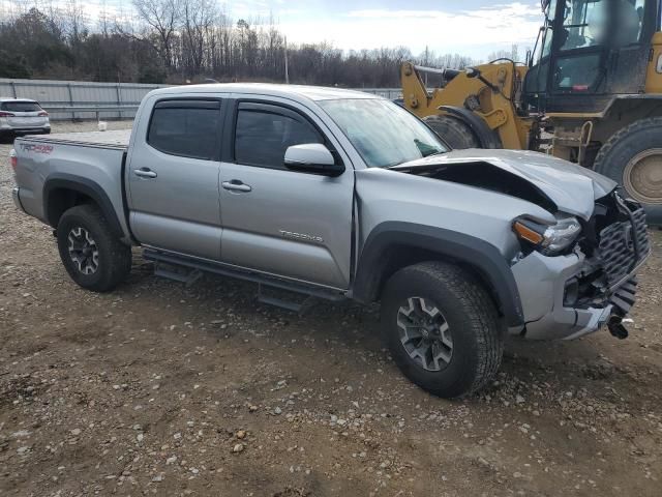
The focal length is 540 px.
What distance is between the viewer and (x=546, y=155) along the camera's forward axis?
13.8 feet

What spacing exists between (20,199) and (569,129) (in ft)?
24.6

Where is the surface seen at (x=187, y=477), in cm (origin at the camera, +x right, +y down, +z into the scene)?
(-76, 121, 286)

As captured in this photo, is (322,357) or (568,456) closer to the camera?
(568,456)

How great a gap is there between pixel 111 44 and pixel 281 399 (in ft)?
179

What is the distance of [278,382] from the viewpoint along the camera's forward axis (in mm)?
3736

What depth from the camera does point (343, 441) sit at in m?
3.13

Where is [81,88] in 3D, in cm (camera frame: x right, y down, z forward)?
(-1352, -865, 2919)

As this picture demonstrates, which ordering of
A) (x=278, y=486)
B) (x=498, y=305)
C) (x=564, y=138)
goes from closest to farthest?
(x=278, y=486) → (x=498, y=305) → (x=564, y=138)

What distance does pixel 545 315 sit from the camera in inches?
119

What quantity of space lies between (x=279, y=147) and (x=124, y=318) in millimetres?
2139

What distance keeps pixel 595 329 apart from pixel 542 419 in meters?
0.65

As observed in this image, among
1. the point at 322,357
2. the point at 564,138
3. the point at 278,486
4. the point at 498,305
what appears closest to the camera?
the point at 278,486

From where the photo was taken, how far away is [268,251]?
4023 mm

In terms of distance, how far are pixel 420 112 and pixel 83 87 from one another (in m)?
25.2

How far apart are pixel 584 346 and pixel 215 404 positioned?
9.23ft

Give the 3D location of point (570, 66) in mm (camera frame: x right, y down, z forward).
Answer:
(3560, -2699, 8016)

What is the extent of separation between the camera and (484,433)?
10.4ft

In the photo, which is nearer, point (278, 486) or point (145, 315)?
point (278, 486)

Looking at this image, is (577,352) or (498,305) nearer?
(498,305)

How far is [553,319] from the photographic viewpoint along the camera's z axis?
9.99ft

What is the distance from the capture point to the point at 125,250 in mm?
5180

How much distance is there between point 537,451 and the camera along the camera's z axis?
9.91 ft
